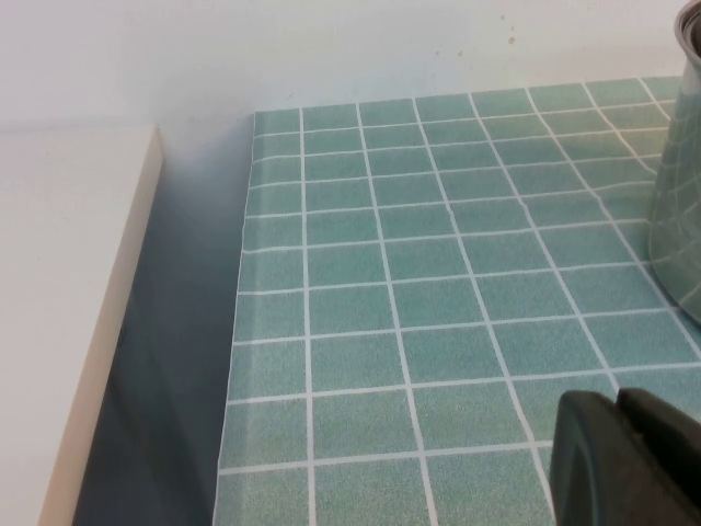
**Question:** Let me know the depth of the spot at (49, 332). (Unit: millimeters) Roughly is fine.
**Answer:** 388

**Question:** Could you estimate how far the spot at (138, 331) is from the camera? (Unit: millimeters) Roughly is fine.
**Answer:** 720

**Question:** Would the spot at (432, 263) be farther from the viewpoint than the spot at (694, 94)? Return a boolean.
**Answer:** true

